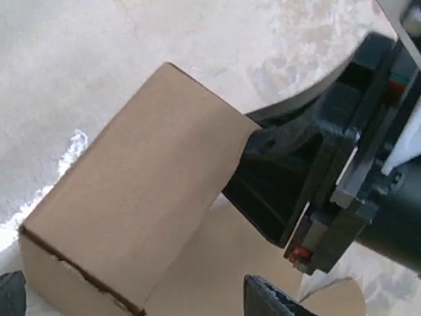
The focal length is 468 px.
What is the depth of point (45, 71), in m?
0.304
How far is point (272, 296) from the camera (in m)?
0.120
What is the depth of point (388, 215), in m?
0.178
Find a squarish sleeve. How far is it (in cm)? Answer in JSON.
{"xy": [133, 186], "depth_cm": 19.8}
